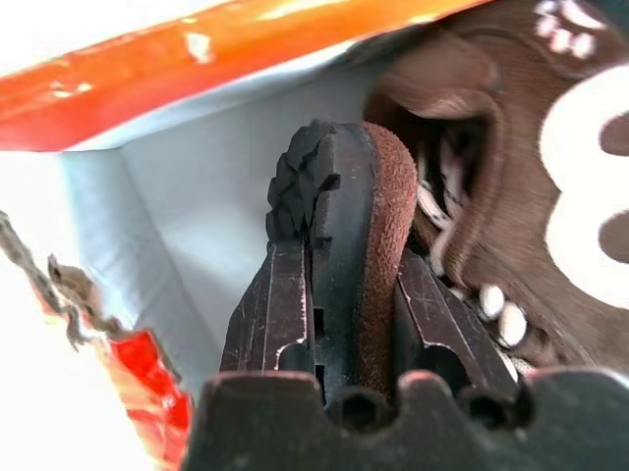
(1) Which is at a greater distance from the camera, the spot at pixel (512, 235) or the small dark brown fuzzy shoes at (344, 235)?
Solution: The spot at pixel (512, 235) is the farther one.
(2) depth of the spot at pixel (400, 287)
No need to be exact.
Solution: I'd say 79 mm.
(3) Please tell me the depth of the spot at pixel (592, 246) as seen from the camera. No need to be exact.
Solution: 94 mm.
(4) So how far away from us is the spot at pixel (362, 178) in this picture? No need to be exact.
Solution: Its depth is about 79 mm.
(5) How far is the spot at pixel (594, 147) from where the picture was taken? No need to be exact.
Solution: Around 90 mm.
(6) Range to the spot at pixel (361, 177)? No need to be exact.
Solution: Around 79 mm.
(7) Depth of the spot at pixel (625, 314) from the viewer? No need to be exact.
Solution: Maybe 95 mm.
